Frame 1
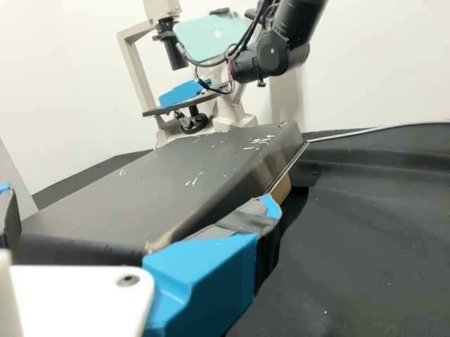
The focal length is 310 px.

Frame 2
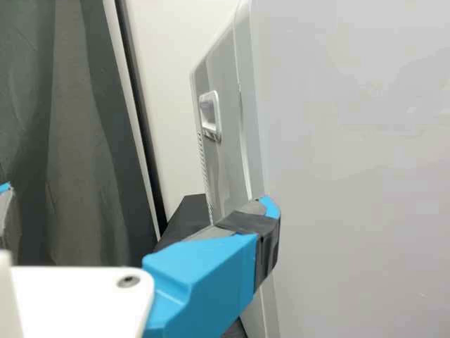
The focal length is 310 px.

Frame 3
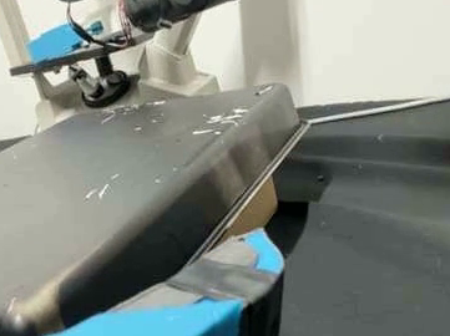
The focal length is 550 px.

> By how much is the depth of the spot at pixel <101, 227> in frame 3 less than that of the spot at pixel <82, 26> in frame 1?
81.5cm
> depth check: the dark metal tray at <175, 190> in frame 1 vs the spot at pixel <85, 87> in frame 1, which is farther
the spot at pixel <85, 87> in frame 1
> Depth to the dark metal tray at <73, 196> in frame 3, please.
32.7cm
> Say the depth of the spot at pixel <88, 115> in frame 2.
79.9cm
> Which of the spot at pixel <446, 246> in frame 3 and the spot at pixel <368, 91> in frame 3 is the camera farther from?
the spot at pixel <368, 91> in frame 3
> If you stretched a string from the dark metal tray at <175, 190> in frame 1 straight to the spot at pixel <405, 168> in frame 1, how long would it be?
35.5cm
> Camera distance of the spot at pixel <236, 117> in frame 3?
41.6cm
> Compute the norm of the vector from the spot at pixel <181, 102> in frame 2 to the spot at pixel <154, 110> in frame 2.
8.3cm
